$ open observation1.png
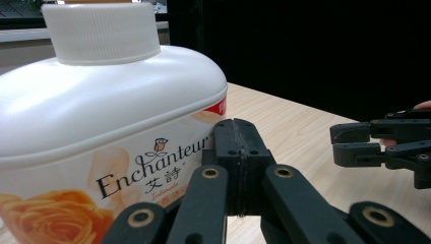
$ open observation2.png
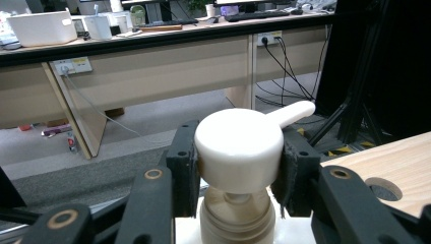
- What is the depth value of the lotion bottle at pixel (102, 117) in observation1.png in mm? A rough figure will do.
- 76 mm
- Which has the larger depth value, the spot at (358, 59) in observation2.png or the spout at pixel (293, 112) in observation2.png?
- the spot at (358, 59) in observation2.png
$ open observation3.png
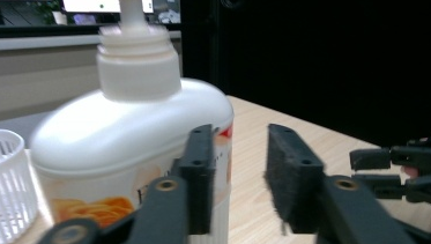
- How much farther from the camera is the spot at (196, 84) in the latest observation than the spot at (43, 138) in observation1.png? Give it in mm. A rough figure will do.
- 73 mm
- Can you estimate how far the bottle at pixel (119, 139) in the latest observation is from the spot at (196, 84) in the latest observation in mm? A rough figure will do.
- 54 mm
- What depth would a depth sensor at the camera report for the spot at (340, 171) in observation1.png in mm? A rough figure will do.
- 313 mm
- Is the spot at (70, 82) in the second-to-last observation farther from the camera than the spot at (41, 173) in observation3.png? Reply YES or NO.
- YES
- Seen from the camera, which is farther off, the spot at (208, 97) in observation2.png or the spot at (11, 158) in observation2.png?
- the spot at (208, 97) in observation2.png
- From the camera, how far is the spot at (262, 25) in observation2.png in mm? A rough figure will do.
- 911 mm
